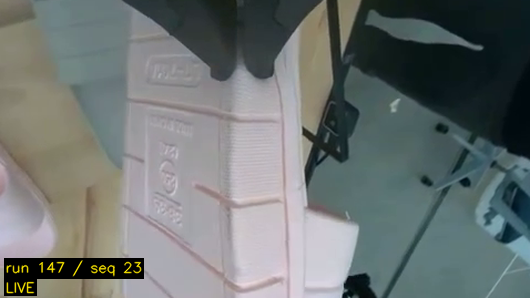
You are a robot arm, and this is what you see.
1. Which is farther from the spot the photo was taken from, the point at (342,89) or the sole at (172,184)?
the point at (342,89)
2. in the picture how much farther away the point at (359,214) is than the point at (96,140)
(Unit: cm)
186.5 cm
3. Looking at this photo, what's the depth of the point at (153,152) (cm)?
14.8 cm
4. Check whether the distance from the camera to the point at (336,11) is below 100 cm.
yes
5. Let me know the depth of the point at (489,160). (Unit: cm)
218.3 cm
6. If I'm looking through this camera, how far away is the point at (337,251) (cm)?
13.5 cm
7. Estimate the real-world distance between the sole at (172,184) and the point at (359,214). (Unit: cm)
227.4 cm
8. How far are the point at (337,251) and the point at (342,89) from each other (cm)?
45.4 cm
